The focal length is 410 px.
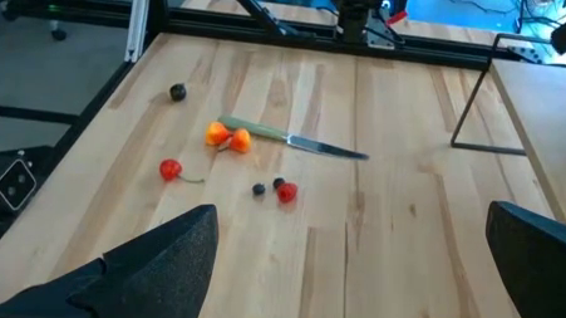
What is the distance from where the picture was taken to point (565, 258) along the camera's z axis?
0.077 m

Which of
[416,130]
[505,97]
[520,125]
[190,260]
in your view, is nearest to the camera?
[190,260]

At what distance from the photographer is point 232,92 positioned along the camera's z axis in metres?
0.655

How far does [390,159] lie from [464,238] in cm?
14.8

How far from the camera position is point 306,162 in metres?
0.547

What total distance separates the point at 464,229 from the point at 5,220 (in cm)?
51.4

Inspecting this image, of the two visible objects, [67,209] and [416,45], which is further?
[416,45]

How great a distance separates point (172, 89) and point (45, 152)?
0.184m

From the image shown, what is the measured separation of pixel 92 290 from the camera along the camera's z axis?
6.6 centimetres

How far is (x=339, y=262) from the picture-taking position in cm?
43.9

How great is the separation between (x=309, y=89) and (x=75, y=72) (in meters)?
1.882

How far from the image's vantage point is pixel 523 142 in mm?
380

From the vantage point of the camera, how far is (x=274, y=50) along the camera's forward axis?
75.7 cm

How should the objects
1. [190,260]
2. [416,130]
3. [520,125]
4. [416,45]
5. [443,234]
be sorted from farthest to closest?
[416,45], [416,130], [443,234], [520,125], [190,260]

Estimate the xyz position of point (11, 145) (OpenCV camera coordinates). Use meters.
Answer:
(-1.094, -0.057, 1.766)

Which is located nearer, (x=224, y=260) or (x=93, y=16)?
(x=224, y=260)

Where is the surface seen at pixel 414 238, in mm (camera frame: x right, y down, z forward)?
(154, 92, 463)

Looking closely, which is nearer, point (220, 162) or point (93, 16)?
point (220, 162)

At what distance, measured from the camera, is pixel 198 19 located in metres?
0.787

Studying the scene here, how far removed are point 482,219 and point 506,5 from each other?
10.292 ft

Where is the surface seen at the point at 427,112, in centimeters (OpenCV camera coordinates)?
(23.4, -7.5, 64.1)

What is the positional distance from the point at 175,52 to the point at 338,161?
373 millimetres

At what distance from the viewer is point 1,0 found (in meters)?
2.683
